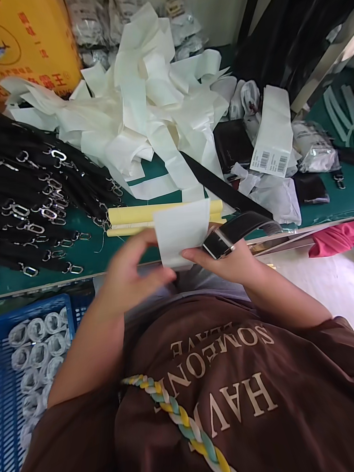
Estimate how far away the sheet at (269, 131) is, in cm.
42.6
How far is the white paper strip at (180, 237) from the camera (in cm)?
20.2
